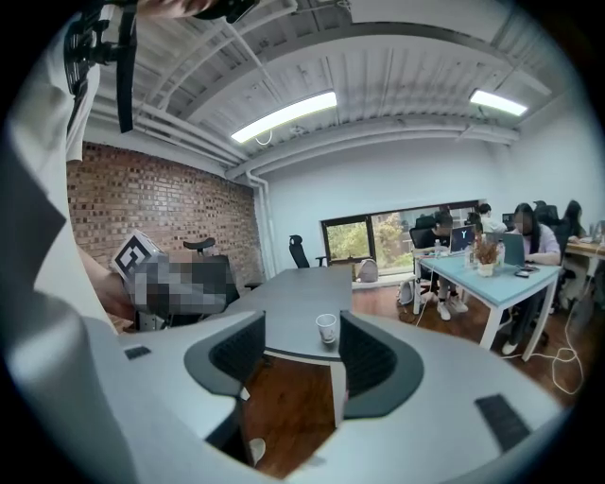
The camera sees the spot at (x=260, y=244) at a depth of 2.99 m.
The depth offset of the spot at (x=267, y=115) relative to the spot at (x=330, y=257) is -1.68 m.
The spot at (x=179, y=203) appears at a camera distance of 1.43 m.
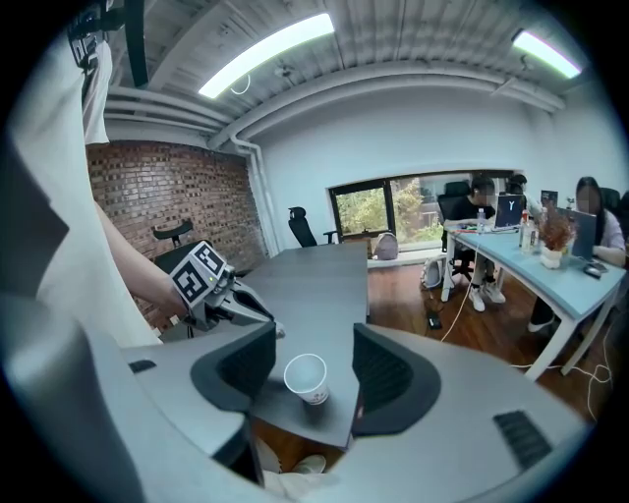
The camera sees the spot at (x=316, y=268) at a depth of 0.84 m.
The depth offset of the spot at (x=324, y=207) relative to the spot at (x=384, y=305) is 0.85 m.
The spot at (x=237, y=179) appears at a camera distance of 2.15 m.
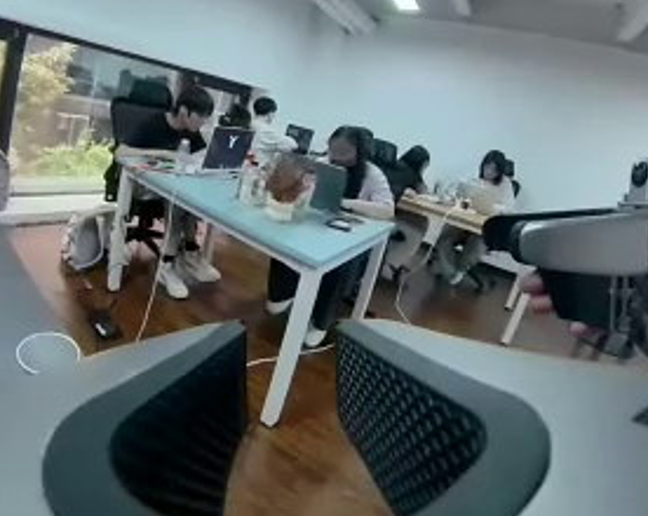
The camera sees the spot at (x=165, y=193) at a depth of 1.40 m.
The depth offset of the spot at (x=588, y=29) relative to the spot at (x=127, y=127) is 0.87 m.
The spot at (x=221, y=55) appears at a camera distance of 2.86 m.
